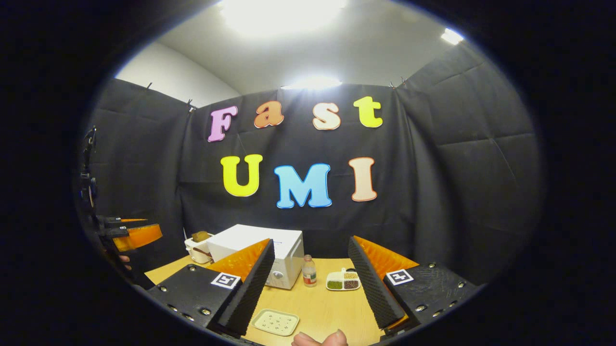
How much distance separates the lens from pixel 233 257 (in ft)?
0.321

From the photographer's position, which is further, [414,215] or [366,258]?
[414,215]

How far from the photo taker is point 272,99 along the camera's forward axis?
99.7 cm

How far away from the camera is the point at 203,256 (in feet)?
1.914

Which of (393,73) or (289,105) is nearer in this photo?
(289,105)

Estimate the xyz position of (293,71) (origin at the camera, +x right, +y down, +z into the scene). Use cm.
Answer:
(-25.8, -204.7, 205.2)

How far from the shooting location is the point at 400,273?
0.205ft

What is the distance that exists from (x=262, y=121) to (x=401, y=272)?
110.3cm

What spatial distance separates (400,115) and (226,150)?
50.00 inches

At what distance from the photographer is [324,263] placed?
0.718 m

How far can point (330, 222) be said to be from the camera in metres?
0.865

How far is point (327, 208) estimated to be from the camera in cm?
87.8

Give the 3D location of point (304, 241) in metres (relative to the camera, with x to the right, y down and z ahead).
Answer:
(-0.024, 0.457, 0.872)

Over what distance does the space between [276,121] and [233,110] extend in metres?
0.419

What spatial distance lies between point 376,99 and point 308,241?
120.5cm

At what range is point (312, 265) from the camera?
0.518 metres

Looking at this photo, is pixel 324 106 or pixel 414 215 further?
pixel 324 106

